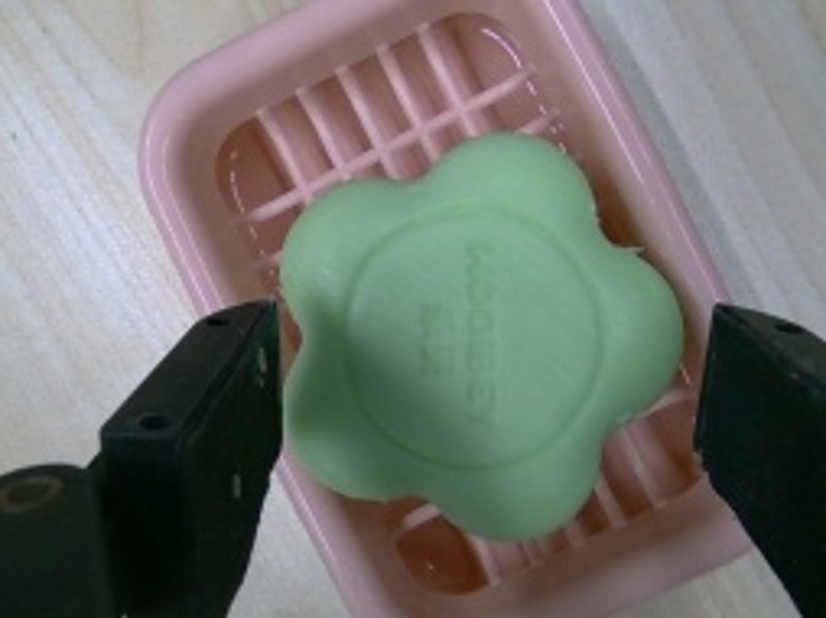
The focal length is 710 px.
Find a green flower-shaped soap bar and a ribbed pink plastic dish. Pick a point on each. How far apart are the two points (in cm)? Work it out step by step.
Green flower-shaped soap bar: pixel (492, 326), depth ≈ 10.6 cm
Ribbed pink plastic dish: pixel (443, 53), depth ≈ 13.6 cm
Offset across the image ≈ 5.2 cm
Depth offset = 13.6 - 10.6 = 3.0 cm
Total distance = √(offset across the image² + depth offset²) = √(5.2² + 3.0²) = 6.0 cm
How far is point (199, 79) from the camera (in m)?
0.126
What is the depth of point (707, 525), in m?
0.123
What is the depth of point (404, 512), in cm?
14.0
